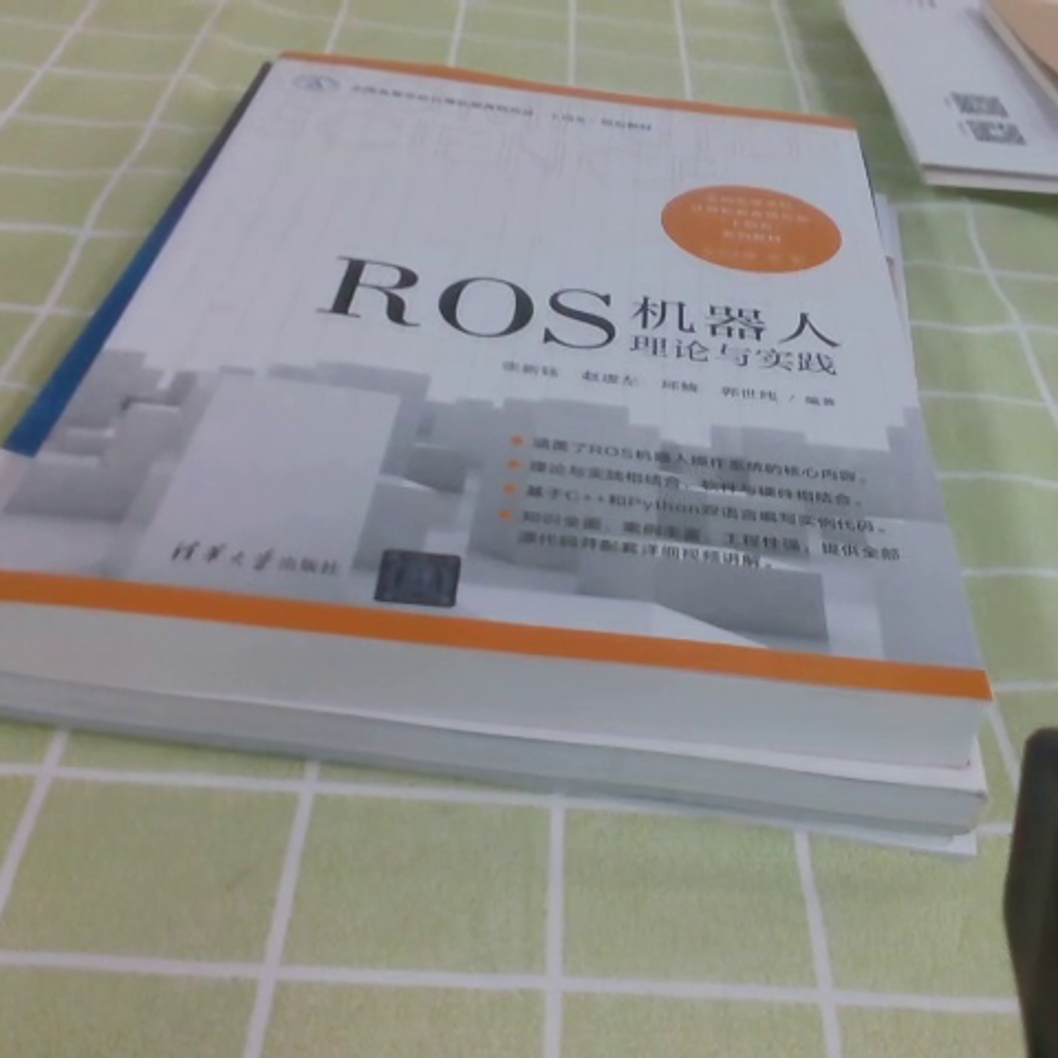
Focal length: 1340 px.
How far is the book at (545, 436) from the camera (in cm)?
30.7
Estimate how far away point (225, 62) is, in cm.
51.7
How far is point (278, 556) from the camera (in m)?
0.26
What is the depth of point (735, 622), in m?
0.25
